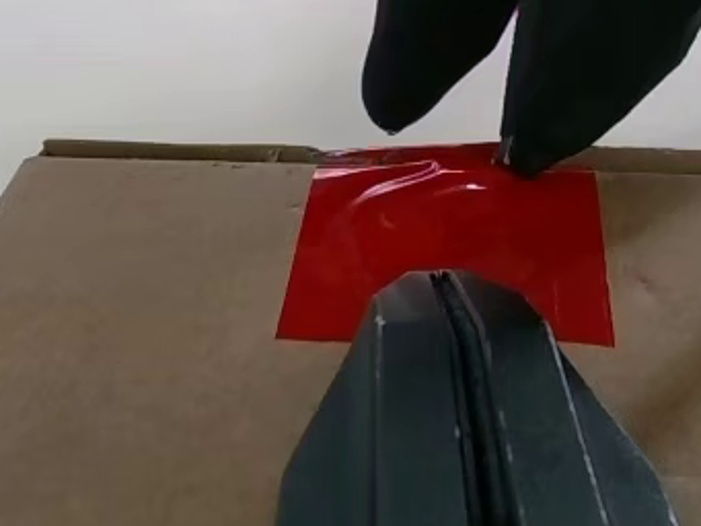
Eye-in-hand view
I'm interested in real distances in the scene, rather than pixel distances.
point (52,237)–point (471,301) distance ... 3 inches.
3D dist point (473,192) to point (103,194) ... 2 inches.
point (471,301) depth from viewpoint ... 3 inches.
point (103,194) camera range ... 5 inches.
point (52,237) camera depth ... 5 inches.
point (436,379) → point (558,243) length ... 2 inches.
